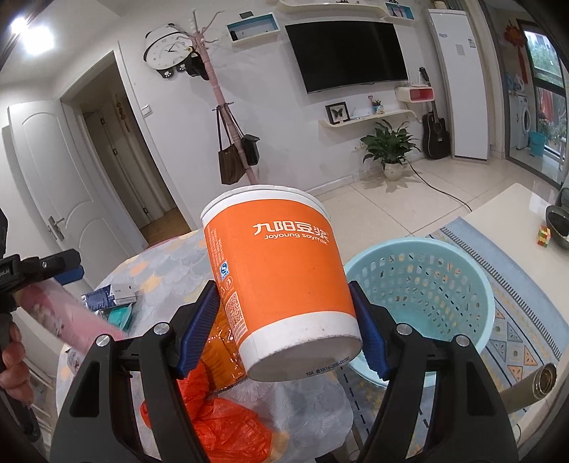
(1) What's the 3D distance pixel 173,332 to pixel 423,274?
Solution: Looks like 16.8 inches.
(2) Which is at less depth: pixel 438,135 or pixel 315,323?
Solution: That's pixel 315,323.
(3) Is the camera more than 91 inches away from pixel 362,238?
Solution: No
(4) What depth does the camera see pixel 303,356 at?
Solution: Somewhere near 3.0 inches.
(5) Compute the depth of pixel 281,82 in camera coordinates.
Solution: Looks like 55.1 inches.
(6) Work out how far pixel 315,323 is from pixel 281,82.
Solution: approx 69.8 inches
